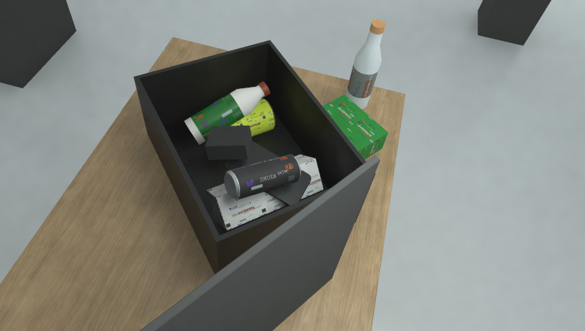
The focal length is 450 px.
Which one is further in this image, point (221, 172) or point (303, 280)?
point (221, 172)

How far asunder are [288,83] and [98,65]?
141.7 centimetres

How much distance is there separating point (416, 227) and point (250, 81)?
955 mm

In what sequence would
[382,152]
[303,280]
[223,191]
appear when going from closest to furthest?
[303,280], [223,191], [382,152]

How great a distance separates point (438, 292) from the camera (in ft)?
5.035

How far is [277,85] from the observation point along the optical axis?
3.317 ft

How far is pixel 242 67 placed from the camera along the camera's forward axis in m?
0.991

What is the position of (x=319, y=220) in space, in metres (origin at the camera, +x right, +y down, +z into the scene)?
(0.028, 0.058, 0.472)

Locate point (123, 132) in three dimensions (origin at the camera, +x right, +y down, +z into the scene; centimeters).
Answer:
(-37.9, -7.5, 100.7)

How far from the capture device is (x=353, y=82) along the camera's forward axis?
3.491 feet

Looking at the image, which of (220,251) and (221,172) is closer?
(220,251)

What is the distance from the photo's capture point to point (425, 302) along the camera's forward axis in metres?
1.508

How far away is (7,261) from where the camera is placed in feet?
4.776

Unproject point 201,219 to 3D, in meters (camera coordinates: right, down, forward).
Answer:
(-0.150, 0.089, 0.739)

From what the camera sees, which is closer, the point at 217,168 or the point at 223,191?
the point at 223,191

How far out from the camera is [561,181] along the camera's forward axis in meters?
1.889

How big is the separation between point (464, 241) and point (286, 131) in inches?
38.03

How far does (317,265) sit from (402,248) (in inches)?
43.05

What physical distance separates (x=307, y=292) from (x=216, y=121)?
402 millimetres

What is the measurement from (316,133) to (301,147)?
0.097 meters

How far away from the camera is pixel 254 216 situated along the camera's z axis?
33.40 inches

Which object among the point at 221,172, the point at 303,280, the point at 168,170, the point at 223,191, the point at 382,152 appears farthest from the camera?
the point at 382,152

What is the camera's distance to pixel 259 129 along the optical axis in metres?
0.994
